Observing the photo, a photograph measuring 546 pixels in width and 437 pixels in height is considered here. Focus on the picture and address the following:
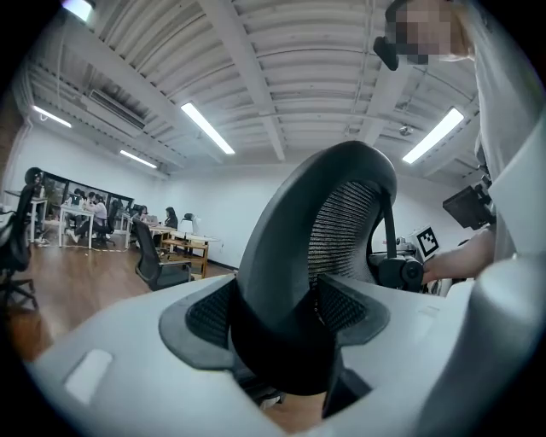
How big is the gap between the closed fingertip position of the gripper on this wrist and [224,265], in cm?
317.9

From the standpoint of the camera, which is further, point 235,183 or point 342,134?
point 235,183

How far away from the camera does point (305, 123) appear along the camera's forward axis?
6.329ft

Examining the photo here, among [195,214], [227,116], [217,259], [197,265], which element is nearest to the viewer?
[227,116]

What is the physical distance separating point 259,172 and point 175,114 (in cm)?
209.7

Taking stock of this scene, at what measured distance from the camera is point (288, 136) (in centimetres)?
231.8

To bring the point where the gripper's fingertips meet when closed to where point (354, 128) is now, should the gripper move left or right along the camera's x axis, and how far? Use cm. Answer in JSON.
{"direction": "right", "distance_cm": 137.7}

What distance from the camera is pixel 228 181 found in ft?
10.280

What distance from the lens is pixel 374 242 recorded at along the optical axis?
2.076 metres

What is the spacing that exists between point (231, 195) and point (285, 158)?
1540mm

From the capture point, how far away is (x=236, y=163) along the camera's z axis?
302.7 centimetres

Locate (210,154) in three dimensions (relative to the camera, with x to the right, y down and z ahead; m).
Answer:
(-1.502, -1.458, 2.677)

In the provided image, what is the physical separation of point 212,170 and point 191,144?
90.6cm

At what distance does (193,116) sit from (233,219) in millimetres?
2174

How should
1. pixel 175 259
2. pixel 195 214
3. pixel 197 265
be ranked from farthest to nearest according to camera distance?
pixel 195 214 → pixel 197 265 → pixel 175 259

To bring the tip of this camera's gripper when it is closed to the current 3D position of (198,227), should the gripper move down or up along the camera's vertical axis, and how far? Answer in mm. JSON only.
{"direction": "down", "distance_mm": 257}

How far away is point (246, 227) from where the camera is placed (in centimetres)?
282.2

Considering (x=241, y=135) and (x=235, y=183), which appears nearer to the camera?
(x=241, y=135)

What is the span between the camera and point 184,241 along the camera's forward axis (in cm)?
171.0

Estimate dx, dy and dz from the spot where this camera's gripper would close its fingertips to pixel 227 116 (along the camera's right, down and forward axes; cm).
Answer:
(-85.1, -184.5, 179.1)

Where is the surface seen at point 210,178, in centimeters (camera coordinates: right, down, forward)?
(-178.1, -103.7, 330.1)

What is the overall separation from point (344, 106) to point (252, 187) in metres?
2.370

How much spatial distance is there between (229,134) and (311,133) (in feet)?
5.620

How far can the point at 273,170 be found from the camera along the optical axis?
112.81 inches

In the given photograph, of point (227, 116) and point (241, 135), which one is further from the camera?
point (241, 135)

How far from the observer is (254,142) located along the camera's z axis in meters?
2.636

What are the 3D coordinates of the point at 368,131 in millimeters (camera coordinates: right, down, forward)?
(1375, -1235, 1438)
